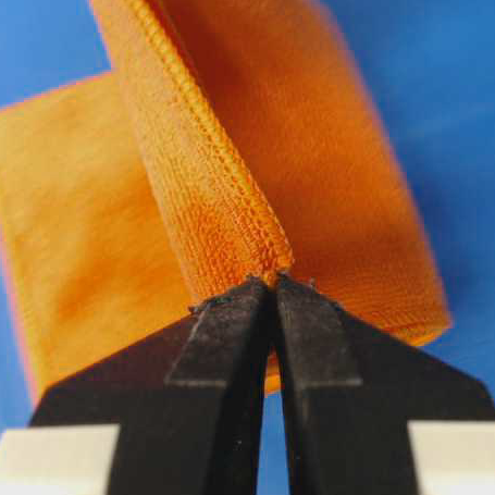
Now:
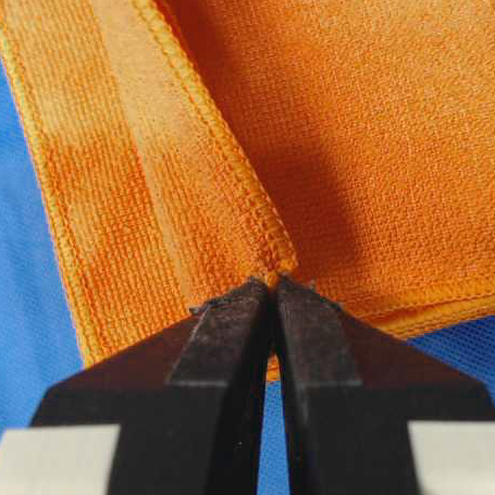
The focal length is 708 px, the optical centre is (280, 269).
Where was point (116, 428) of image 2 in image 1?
on the gripper
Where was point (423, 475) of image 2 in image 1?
on the gripper
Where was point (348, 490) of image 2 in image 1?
on the gripper
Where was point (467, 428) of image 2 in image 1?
on the gripper
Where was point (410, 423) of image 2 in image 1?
on the gripper
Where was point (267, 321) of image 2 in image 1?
on the gripper
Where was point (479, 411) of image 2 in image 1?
on the gripper
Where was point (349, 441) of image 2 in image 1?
on the gripper
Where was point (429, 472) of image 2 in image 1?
on the gripper
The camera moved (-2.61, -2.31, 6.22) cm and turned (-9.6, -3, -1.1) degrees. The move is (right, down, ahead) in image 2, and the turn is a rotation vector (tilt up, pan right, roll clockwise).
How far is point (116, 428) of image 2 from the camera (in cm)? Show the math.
Same point in image 1: it moves with the camera, so can't triangulate
Estimated depth ~ 7.9 cm
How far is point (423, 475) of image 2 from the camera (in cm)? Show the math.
Same point in image 1: it moves with the camera, so can't triangulate
Estimated depth ~ 7.7 cm
